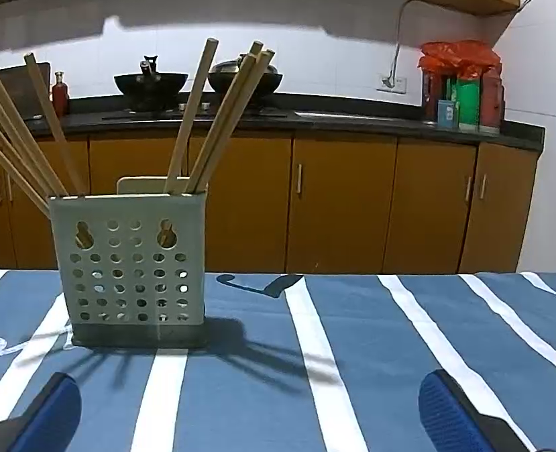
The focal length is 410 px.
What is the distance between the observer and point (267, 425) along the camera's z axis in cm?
25.9

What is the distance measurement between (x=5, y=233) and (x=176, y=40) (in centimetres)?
115.3

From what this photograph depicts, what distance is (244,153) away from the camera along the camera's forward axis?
1437 mm

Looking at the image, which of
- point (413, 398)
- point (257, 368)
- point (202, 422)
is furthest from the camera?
point (257, 368)

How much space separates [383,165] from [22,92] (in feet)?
5.585

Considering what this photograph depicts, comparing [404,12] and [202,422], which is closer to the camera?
[202,422]

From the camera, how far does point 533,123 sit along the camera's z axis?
5.282 feet

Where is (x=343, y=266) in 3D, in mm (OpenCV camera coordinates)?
(262, 158, 1619)

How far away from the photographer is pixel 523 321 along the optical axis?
41.9cm

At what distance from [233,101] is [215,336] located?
0.696 feet

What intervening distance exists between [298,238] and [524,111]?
126.7 cm

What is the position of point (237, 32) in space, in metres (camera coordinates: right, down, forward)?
(-0.180, -0.922, 1.799)

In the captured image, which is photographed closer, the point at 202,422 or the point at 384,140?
the point at 202,422

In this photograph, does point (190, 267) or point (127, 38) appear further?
point (127, 38)

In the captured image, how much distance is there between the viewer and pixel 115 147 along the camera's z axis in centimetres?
136.3

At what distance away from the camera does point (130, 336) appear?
0.333 meters

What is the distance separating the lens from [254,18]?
1.788 metres

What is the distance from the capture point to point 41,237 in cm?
141.5

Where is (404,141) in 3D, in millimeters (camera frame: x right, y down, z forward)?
(478, -326, 1493)

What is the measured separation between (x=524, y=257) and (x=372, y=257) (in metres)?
0.792

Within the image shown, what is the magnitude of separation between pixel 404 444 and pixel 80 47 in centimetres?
206.7

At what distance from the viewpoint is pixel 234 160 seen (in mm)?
1439

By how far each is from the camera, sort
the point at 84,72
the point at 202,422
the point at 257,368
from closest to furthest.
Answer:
the point at 202,422 < the point at 257,368 < the point at 84,72
